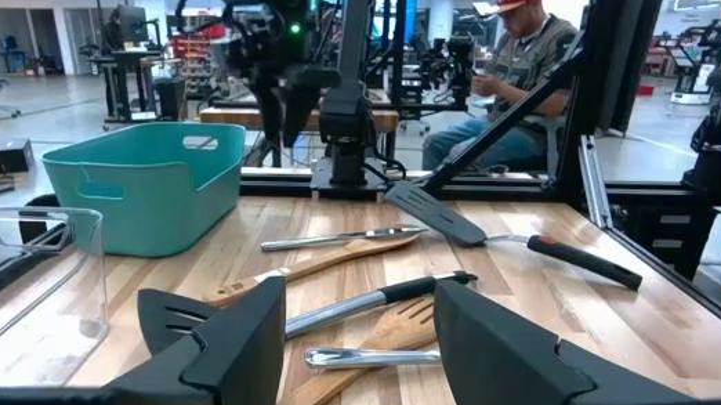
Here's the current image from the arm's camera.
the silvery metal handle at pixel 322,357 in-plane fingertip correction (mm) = left by 12; down by 159
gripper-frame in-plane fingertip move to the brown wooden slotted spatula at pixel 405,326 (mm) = right by 61; down by 160
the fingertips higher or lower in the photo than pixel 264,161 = lower
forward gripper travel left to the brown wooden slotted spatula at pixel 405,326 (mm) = 246
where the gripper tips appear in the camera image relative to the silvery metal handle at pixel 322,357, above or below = above
